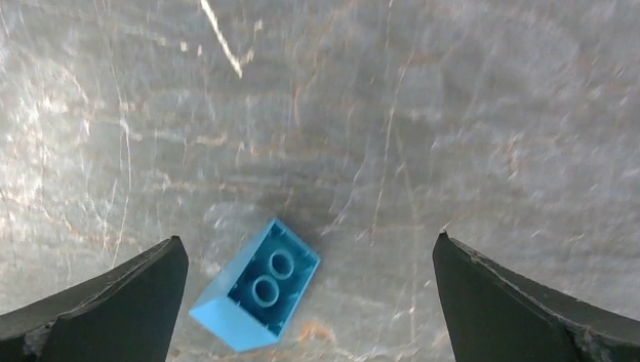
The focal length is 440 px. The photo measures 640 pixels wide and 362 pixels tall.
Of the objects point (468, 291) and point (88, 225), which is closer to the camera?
point (468, 291)

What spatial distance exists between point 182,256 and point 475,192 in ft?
0.515

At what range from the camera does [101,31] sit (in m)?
0.194

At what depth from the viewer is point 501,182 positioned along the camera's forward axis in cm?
23.6

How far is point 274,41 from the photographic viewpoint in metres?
0.207

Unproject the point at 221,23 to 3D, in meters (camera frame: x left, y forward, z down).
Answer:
(0.045, 0.202, -0.071)

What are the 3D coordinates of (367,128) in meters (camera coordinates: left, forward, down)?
(-0.023, 0.220, -0.026)

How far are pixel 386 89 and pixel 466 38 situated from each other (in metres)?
0.048

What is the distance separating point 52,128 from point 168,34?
0.067 metres

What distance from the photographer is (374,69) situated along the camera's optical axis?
0.711 ft

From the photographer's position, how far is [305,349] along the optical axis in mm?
230

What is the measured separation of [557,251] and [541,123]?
0.240 feet

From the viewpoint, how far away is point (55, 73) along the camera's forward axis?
193 mm

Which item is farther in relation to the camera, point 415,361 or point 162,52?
point 415,361

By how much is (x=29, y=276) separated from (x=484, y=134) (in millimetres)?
233

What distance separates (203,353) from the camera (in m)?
0.221

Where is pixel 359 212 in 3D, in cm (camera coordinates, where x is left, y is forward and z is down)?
(-2.0, 22.5, 1.6)

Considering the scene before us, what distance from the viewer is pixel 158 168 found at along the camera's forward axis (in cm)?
20.5

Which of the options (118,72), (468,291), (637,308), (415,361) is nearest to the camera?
(468,291)

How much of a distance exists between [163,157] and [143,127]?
0.016 metres

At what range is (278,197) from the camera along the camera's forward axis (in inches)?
8.53

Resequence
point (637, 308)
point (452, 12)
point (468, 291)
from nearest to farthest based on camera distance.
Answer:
1. point (468, 291)
2. point (452, 12)
3. point (637, 308)
